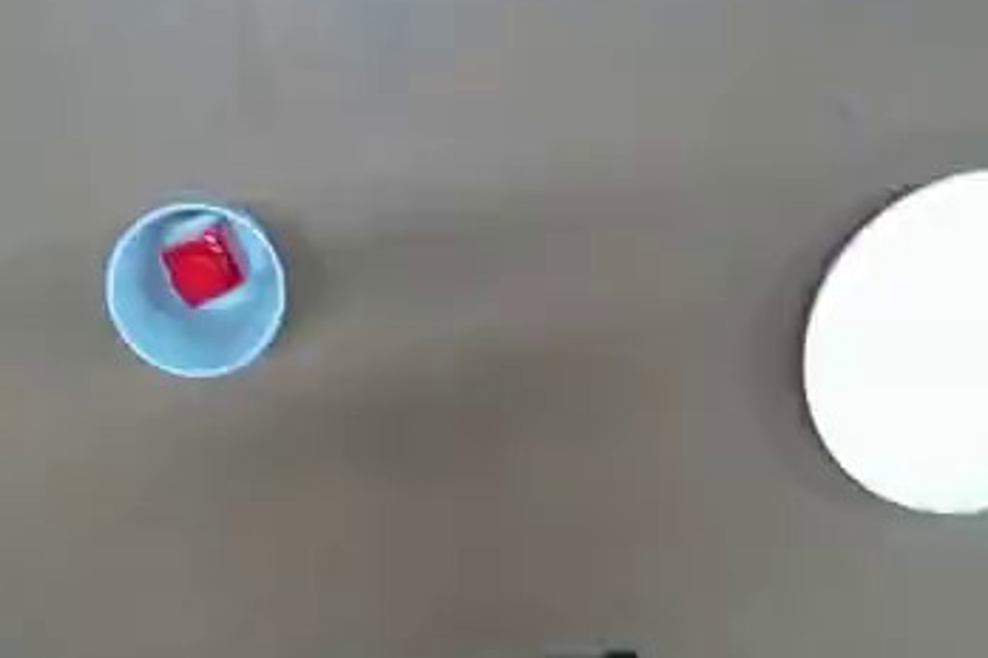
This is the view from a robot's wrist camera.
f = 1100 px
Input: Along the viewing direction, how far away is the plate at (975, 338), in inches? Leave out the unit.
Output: 22.6
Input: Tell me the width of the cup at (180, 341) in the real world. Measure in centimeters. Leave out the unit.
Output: 8.1
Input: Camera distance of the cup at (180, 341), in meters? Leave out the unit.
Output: 0.511
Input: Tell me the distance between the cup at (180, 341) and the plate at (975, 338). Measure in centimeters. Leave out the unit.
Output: 41.1
